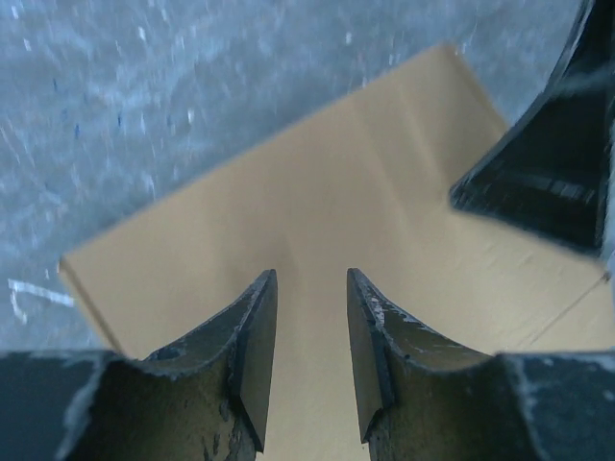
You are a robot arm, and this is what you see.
the point at (568,174) camera depth (mm): 136
depth difference (the point at (468,209) farther than the point at (586,137)) (mm): 66
the point at (205,70) depth (from camera) (mm): 267
the point at (122,43) camera distance (mm): 259
estimated 3D distance, the point at (122,43) to the point at (205,70) (mm): 59
